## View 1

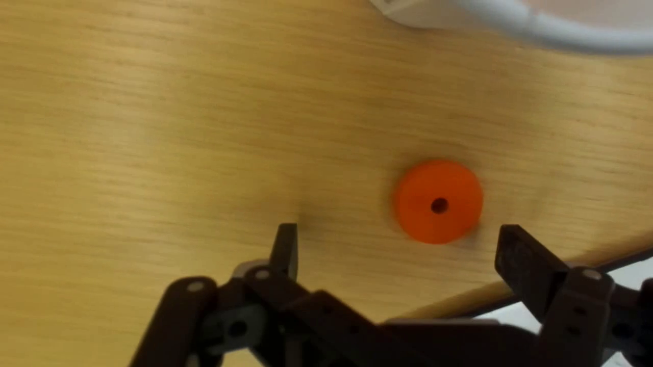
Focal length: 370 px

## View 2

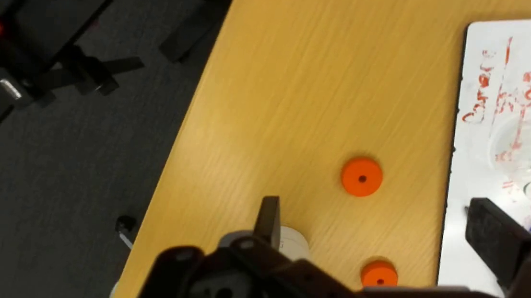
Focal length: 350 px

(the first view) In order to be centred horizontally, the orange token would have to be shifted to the left.
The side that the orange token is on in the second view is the right.
